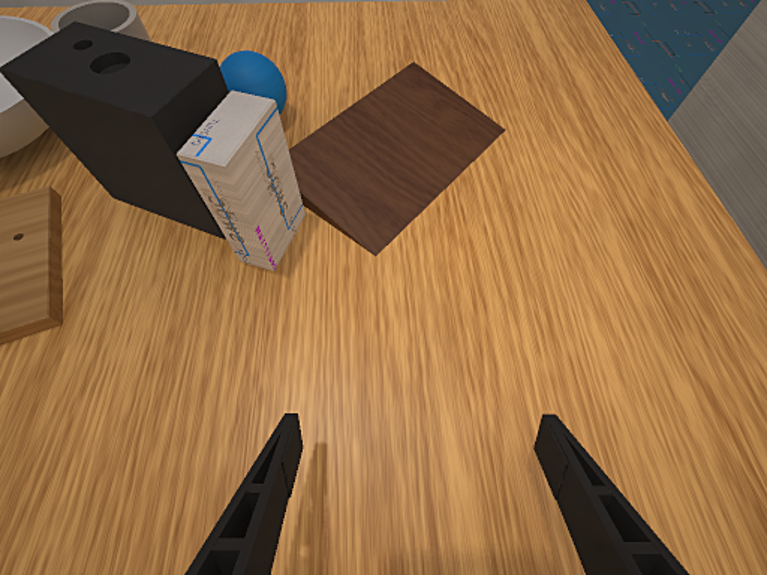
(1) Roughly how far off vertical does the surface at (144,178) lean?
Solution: 0 degrees.
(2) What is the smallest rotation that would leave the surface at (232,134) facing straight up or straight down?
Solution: 0 degrees.
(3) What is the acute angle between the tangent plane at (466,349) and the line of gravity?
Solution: 90 degrees.
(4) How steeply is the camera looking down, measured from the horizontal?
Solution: 61 degrees.
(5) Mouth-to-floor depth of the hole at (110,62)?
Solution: 0.2in.
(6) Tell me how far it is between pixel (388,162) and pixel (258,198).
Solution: 3.8in.
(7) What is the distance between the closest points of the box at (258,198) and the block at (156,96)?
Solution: 0.5in.
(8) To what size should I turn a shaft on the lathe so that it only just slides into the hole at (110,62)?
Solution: 0.6in.
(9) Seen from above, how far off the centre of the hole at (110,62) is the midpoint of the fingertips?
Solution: 7.5in.
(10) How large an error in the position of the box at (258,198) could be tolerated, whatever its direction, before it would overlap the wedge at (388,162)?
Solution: 0.2in.
